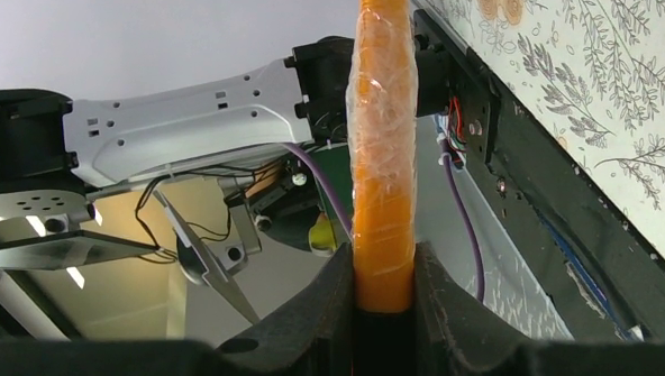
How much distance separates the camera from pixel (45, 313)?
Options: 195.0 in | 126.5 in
126.5 in

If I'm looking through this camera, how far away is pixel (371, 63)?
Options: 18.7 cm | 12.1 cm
12.1 cm

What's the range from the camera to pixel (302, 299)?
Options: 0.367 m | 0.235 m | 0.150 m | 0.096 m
0.096 m

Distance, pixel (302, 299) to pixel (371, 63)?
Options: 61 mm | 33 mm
61 mm

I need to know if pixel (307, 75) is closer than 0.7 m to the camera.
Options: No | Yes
Yes

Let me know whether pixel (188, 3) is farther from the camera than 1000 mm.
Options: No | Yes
No

